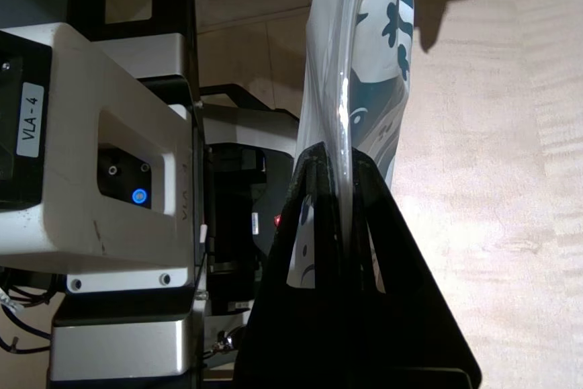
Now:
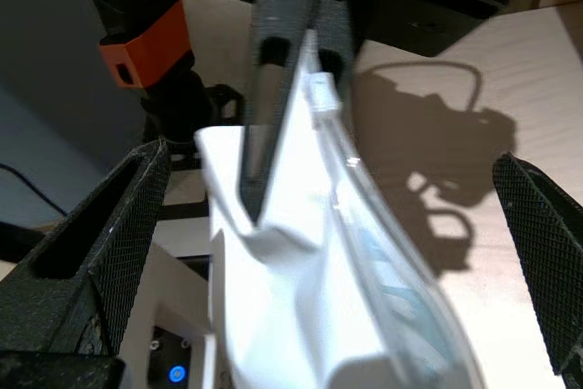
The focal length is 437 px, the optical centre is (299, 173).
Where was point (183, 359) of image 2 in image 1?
[143, 182]
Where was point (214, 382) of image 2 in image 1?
[176, 199]
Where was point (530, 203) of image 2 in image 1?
on the gripper
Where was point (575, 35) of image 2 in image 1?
out of view
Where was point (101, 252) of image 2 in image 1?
on the gripper
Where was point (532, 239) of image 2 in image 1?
on the gripper
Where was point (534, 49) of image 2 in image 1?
out of view
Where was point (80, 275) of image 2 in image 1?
on the gripper
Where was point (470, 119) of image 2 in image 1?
out of view
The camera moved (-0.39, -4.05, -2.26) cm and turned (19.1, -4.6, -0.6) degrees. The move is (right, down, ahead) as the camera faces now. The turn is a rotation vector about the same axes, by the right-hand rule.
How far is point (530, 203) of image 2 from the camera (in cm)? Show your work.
Same point in image 1: it moves with the camera, so can't triangulate
Depth ≈ 9.9 cm
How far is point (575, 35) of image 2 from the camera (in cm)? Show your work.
Same point in image 1: out of view, so can't triangulate
Depth ≈ 39.9 cm
